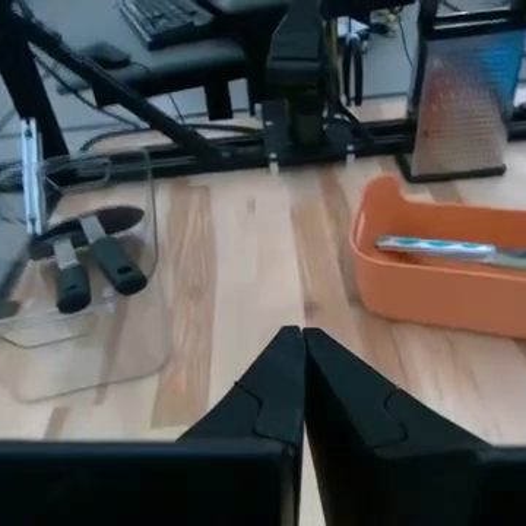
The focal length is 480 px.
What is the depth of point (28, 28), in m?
0.561
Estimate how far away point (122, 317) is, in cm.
35.7
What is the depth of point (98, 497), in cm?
3.6
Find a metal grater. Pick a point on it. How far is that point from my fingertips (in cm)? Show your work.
Where the fingertips would meet: at (304, 346), depth ≈ 10.9 cm
Metal grater: at (469, 53), depth ≈ 52.4 cm
Ahead = object depth - fingertip depth = 52.4 - 10.9 = 41.5 cm
Right of the fingertips ≈ 22.4 cm
Down from the fingertips ≈ -25.4 cm
Total distance = √(ahead² + right² + down²) = √(41.5² + 22.4² + (-25.4)²) = 53.6 cm
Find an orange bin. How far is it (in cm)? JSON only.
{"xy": [424, 290], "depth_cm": 39.2}
